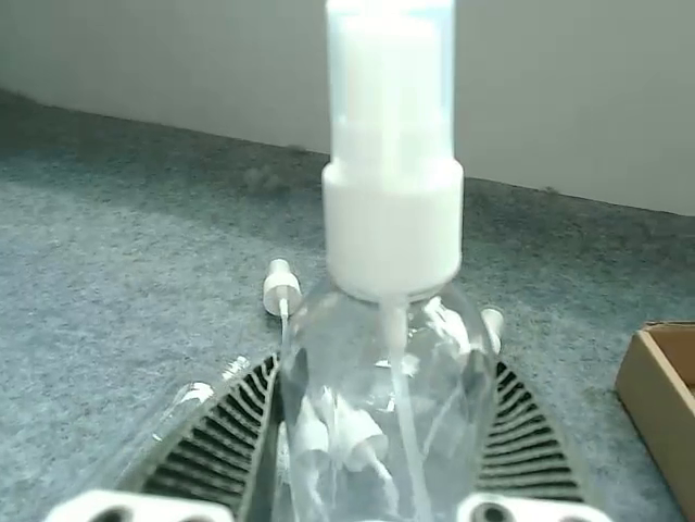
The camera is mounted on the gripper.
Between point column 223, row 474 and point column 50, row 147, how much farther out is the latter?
About 41.9 centimeters.
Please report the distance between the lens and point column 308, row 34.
About 43.9 centimeters.
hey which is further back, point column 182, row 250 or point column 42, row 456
Point column 182, row 250.
